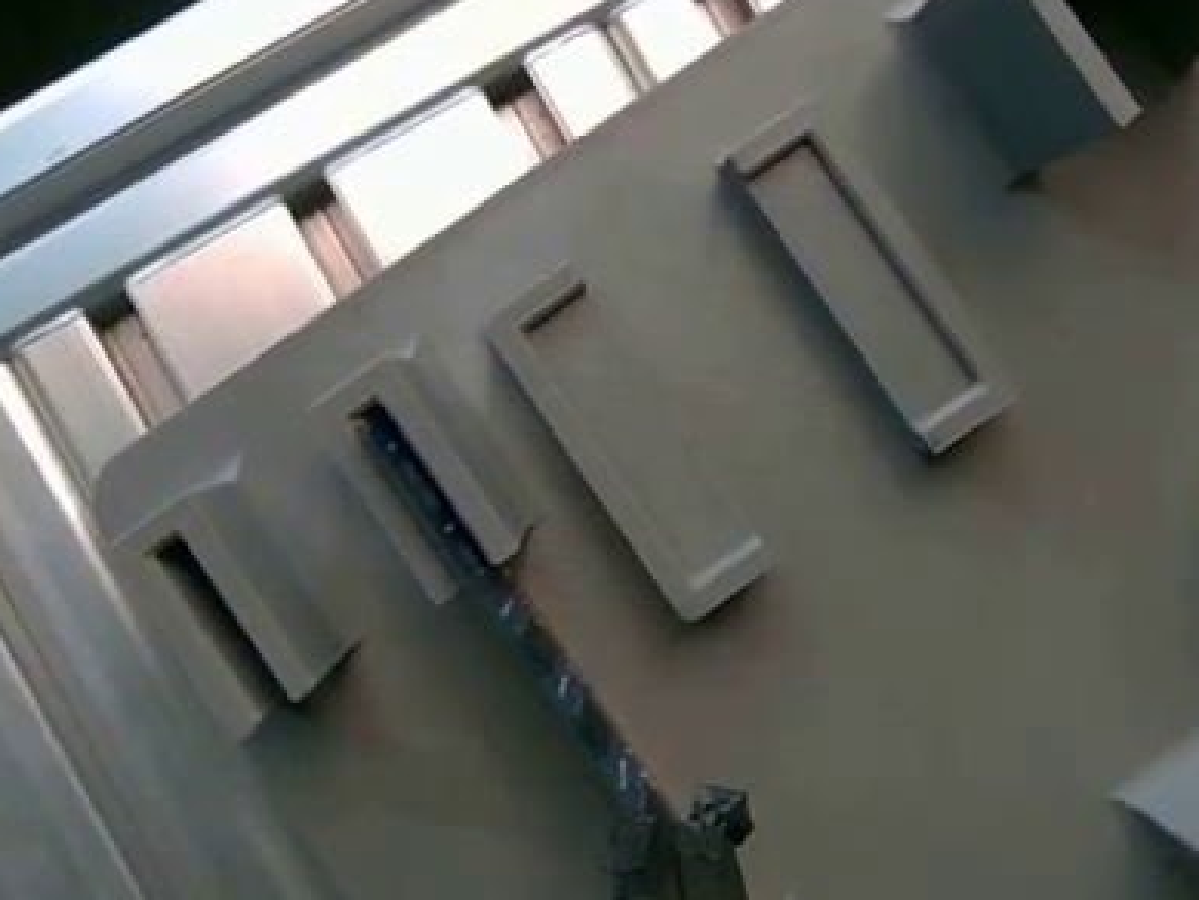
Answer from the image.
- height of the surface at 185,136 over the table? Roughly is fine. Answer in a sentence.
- It's 0cm up.
